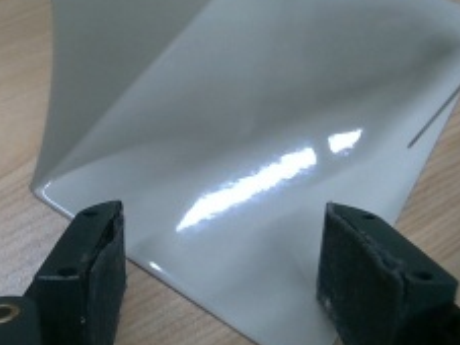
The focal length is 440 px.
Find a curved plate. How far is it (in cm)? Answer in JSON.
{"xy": [254, 84], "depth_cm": 13.6}
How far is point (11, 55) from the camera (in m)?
0.138
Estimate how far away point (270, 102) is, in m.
0.133
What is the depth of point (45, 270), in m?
0.070
